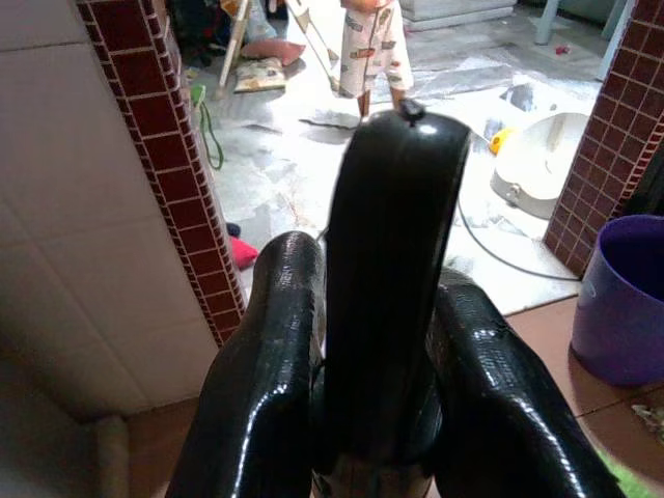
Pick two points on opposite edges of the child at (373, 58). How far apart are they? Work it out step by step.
Actual span ≈ 25.3 cm
Edge pixels: (341, 58), (408, 58)
Apparent span = 408 - 341 = 67 px
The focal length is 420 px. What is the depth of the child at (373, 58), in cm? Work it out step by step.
Distance from the camera = focal length * actual span / apparent span = 420 * 25.3 / 67 = 158.6 cm
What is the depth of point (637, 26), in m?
0.838
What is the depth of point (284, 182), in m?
1.572
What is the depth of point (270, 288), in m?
0.073
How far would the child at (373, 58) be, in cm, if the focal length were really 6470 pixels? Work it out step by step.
Distance from the camera = focal length * actual span / apparent span = 6470 * 25.3 / 67 = 2443.1 cm
